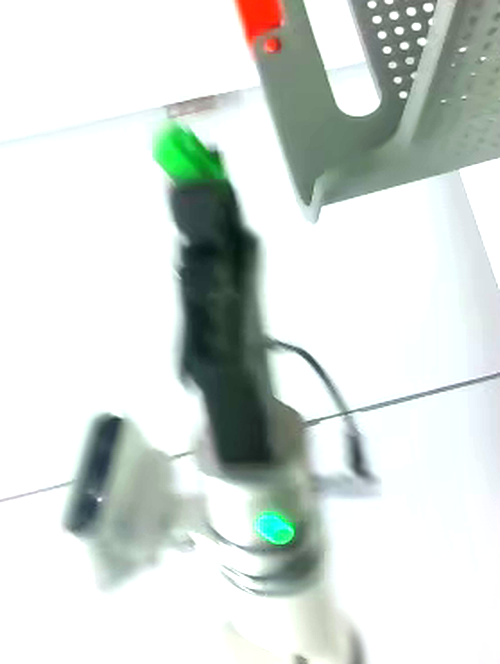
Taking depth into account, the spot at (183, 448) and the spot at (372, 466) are 0.161 m apart.
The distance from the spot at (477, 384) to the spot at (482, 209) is 0.154 m.
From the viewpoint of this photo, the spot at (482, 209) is 0.883 m away.
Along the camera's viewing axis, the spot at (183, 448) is 0.914 m out.
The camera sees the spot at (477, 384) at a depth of 0.941 m.
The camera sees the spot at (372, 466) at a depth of 0.921 m.
